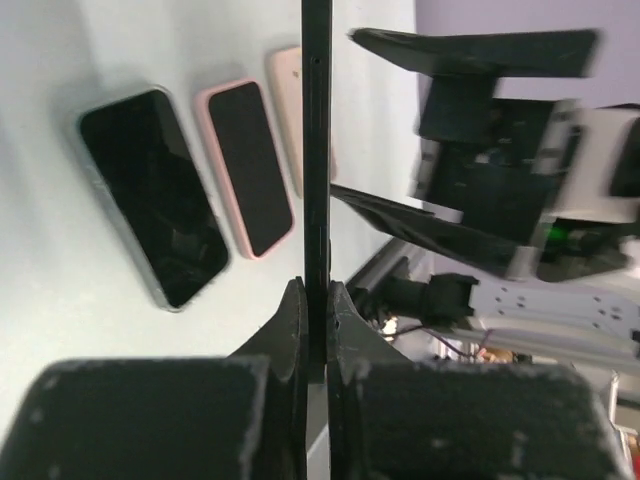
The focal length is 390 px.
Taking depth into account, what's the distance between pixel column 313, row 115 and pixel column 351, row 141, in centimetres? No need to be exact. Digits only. 43
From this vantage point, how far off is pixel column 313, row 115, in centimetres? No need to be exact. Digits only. 11
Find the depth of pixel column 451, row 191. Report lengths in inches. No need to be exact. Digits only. 10
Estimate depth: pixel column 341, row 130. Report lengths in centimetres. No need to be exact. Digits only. 50
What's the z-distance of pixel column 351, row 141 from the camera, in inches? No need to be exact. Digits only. 21
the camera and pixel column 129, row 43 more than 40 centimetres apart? No.
